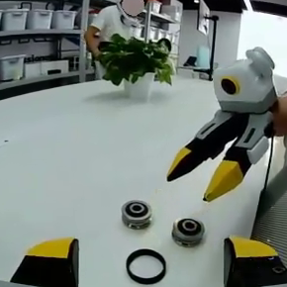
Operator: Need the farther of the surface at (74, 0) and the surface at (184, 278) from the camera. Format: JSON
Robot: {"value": "surface at (74, 0)"}
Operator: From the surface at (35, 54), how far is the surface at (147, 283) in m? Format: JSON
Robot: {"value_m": 3.08}
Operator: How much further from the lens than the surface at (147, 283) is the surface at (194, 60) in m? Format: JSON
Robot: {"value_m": 1.94}
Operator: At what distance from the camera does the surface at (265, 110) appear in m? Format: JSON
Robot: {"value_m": 0.23}
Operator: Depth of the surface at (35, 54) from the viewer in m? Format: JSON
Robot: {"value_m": 2.47}
